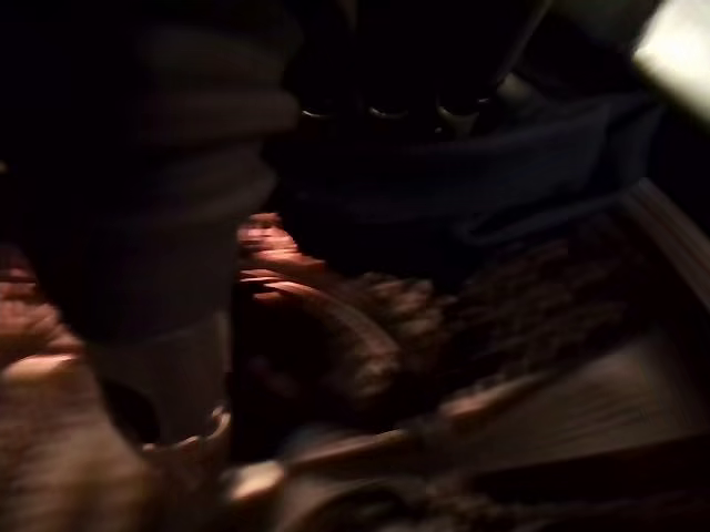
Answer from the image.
depth of point (206, 462) (inches): 4
more distant: point (73, 428) or point (198, 267): point (73, 428)
sensor-to-point (51, 385) distance (inches): 6
camera depth of point (246, 215) (inches): 3
depth reading for point (199, 366) (inches): 3
3D distance between point (198, 267) and point (73, 428) (inches): 5
est. distance point (163, 318) to point (246, 215) (inches): 1
